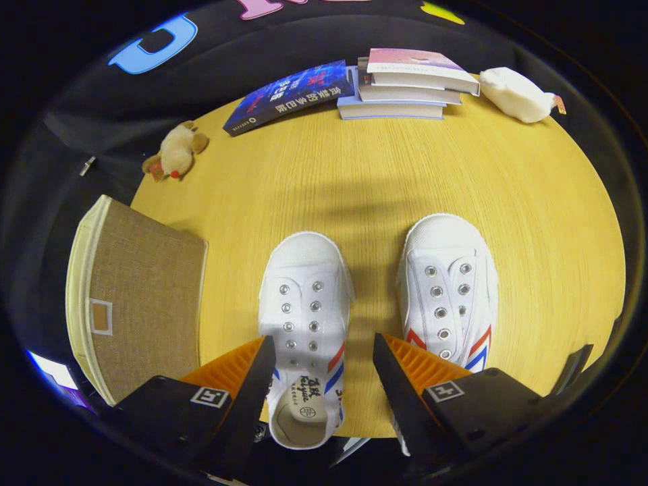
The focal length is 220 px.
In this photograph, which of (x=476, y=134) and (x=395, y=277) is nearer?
(x=395, y=277)

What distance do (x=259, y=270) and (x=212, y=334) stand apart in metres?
0.122

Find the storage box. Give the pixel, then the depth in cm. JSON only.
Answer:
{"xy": [146, 304], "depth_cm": 17.8}

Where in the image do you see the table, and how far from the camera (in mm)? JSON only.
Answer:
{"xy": [372, 175], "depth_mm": 242}

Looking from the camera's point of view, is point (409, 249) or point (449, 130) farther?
point (449, 130)

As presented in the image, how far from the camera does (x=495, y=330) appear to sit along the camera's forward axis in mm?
142

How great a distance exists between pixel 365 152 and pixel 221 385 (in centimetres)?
29.5

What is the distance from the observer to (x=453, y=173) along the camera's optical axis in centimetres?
21.1

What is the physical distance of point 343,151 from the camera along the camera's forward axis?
0.269 m

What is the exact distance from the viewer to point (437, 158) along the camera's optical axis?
0.225 metres

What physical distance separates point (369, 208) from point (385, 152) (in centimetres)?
9.7

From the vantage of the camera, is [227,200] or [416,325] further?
[227,200]

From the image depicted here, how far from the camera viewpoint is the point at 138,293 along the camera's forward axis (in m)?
0.170

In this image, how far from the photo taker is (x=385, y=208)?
0.223 m

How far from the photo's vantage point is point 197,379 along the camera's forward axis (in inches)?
2.87

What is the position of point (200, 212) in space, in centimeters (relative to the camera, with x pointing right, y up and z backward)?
(-20.6, 6.1, -32.5)

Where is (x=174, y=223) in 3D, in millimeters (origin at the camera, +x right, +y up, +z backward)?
(-278, 46, -343)

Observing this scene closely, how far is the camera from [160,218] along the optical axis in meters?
0.371

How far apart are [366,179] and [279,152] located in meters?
0.156
